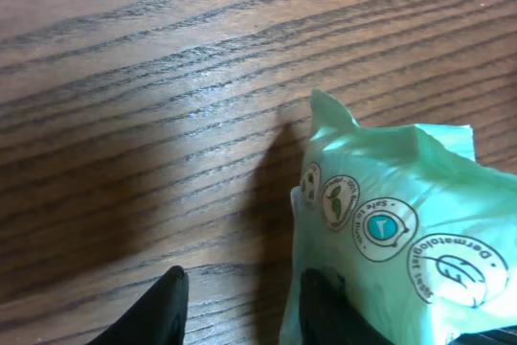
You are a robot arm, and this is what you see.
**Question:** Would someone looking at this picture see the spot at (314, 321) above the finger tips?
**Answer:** no

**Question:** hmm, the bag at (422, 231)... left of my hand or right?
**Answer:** right

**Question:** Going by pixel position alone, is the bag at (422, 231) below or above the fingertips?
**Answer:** above

